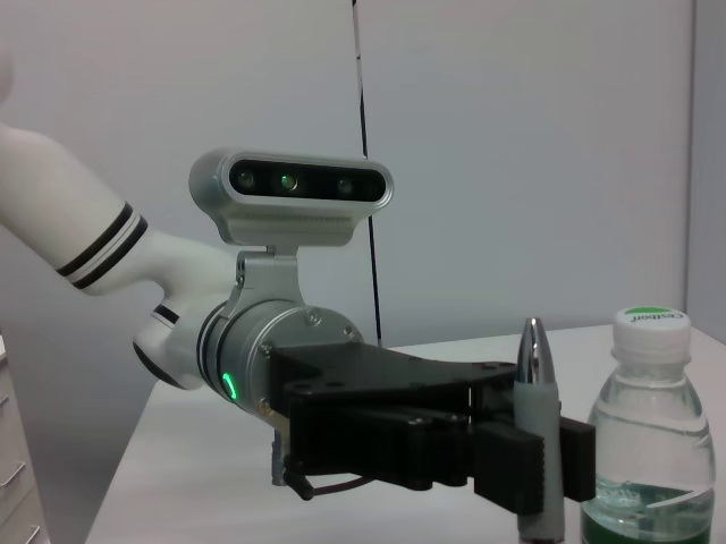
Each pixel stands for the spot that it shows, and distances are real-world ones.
Distance from pixel x=311, y=188 to pixel x=170, y=462? Tell me briefly. Somewhere around 0.34 m.
depth of pixel x=478, y=332
Tell me briefly. Estimated at 0.81 m.
Compare pixel x=141, y=520 with pixel x=590, y=238: which one is closer to the camera? Answer in a sentence. It's pixel x=141, y=520.
Looking at this photo, what's the depth of pixel x=170, y=462? Tell me briefly. Maybe 0.56 m.
Estimate how far pixel x=478, y=332 lies from pixel x=141, y=520 in the physical scene. Tell me briefly. Close to 0.44 m.
Which sits in front relative to the camera, pixel x=311, y=188 or pixel x=13, y=307? Answer in a sentence. Pretty sure it's pixel x=311, y=188.
